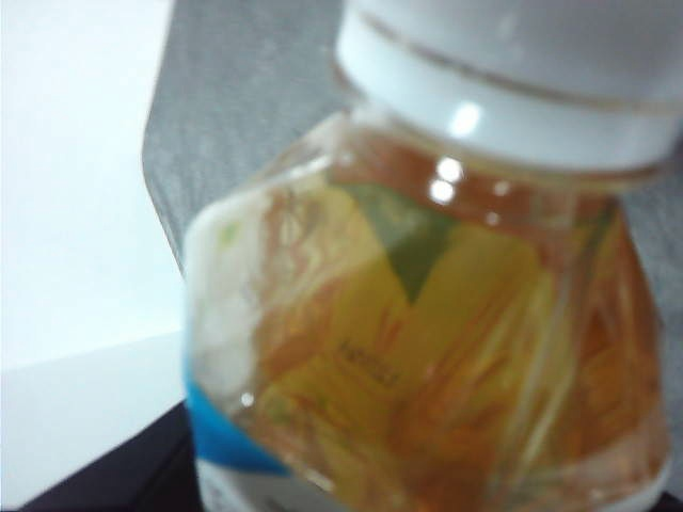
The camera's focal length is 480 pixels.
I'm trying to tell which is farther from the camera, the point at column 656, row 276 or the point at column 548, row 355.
the point at column 656, row 276
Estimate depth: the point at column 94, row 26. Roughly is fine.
55cm
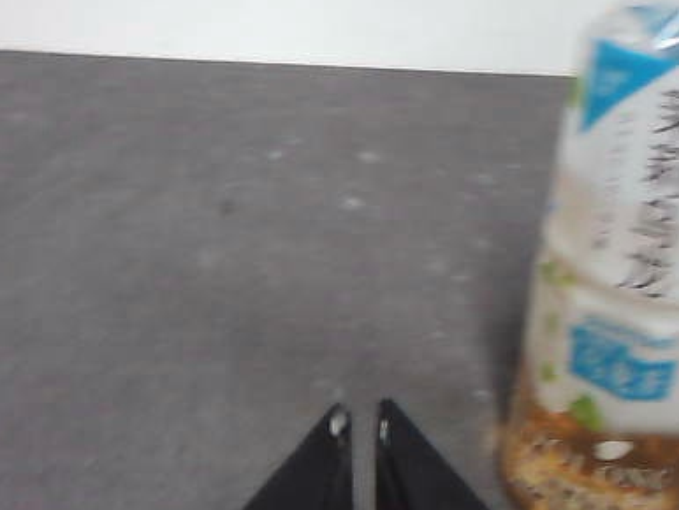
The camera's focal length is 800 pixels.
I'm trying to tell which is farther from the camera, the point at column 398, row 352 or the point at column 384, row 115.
the point at column 384, row 115
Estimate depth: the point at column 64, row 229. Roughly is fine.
45cm
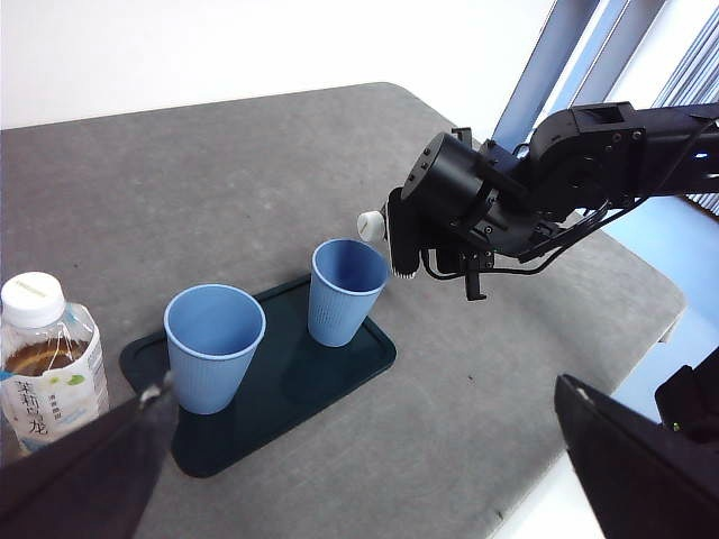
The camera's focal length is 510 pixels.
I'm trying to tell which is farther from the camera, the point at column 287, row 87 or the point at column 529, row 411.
the point at column 287, row 87
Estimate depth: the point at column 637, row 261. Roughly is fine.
94cm
